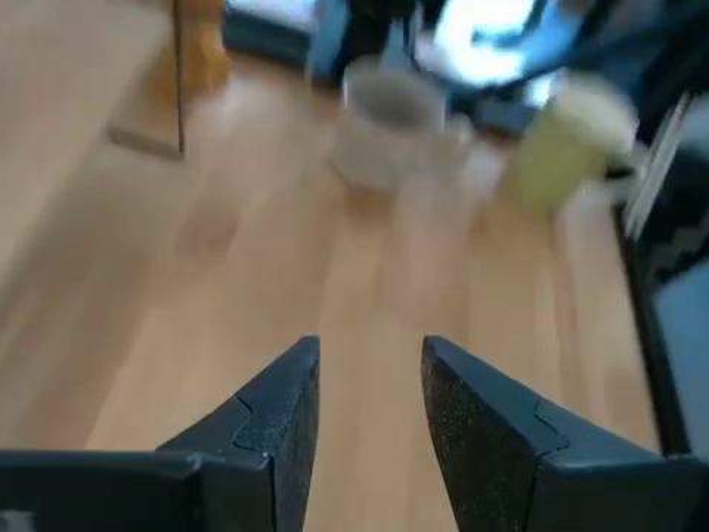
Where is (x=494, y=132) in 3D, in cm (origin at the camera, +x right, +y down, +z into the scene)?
(18.4, -17.8, 64.9)

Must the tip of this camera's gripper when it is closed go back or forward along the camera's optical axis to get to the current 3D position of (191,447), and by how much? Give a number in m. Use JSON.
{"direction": "back", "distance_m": 0.052}

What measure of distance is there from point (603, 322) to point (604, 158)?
0.561 feet

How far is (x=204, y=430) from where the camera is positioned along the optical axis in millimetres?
62

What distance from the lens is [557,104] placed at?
499 mm

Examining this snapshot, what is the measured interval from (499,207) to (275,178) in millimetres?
265

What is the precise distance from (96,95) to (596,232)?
0.552 m

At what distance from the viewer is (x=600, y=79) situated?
572 mm

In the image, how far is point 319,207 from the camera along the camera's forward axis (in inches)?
19.70

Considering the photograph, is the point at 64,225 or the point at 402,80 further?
the point at 402,80

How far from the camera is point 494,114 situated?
0.638 meters

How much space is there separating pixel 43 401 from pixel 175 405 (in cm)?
9.3

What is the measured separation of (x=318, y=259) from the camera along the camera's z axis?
46.6cm

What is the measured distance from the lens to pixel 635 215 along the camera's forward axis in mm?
615

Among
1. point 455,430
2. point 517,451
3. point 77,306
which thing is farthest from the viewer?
point 77,306

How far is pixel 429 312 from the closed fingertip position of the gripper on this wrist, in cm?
36.5

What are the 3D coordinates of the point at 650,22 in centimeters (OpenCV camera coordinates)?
(31.5, -25.9, 52.9)

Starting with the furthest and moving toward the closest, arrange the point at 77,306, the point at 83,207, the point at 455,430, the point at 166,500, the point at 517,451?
the point at 83,207
the point at 77,306
the point at 455,430
the point at 517,451
the point at 166,500

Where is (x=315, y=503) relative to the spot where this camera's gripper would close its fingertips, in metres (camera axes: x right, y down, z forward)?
(-0.033, 0.155, 0.239)

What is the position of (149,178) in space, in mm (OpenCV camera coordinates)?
(-204, -87, 463)

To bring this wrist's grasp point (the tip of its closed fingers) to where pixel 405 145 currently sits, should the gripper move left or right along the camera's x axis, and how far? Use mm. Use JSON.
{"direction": "right", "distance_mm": 45}

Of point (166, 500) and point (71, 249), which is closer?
point (166, 500)

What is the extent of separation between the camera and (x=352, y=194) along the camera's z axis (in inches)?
20.53

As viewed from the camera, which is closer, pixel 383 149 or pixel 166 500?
pixel 166 500

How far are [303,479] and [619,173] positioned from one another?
26.54 inches

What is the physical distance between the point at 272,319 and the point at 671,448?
38.8 centimetres

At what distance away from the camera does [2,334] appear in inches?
13.71
